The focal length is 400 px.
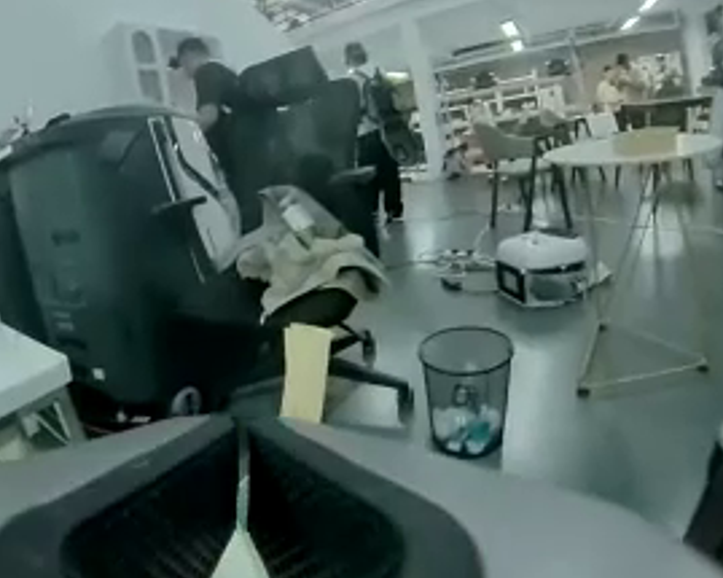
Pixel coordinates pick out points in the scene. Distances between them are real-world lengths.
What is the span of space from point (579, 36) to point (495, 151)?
3.83 metres

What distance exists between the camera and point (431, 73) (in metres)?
5.35

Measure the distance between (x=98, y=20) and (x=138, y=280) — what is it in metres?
2.25

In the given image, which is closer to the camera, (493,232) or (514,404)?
(514,404)

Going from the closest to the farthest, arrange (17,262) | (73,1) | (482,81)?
(17,262) → (73,1) → (482,81)

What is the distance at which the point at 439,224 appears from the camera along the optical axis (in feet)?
11.29

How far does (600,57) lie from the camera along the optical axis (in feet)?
15.60

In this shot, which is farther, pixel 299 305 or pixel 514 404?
pixel 514 404

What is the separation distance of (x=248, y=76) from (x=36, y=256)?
1.00 metres

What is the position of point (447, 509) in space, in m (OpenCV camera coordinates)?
(0.018, 0.042, 0.077)

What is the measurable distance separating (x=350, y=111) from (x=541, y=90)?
5107 mm

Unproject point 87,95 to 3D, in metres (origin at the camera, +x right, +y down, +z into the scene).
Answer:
(-1.675, -1.196, 1.957)

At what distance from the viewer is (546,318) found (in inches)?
67.72

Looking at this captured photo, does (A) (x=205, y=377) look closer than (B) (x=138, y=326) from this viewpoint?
No

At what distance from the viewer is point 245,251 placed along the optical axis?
4.175 feet

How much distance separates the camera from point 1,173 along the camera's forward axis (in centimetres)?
104.6

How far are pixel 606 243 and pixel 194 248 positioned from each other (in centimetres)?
230.2

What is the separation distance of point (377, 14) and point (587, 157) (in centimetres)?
542.9

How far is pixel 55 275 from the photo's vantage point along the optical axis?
3.480ft

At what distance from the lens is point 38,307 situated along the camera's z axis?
46.91 inches

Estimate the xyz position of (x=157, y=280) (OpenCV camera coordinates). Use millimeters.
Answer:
(-627, -12, 1158)

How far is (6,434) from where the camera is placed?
0.62 m

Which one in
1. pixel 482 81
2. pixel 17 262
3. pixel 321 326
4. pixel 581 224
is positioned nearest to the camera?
pixel 321 326
